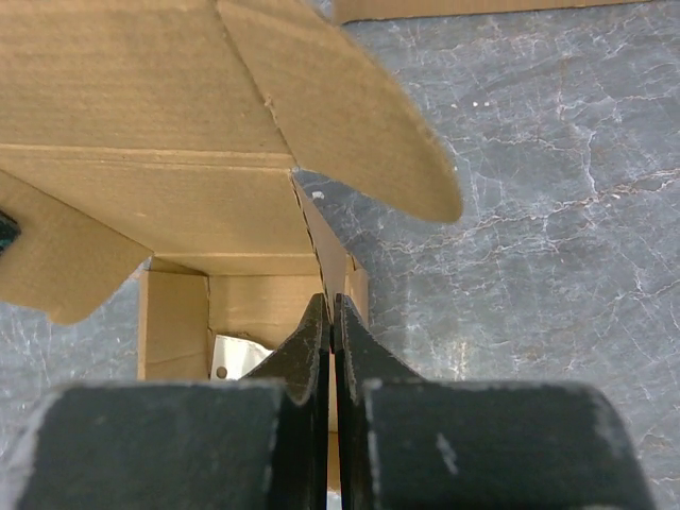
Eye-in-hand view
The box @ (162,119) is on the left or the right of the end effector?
Left.
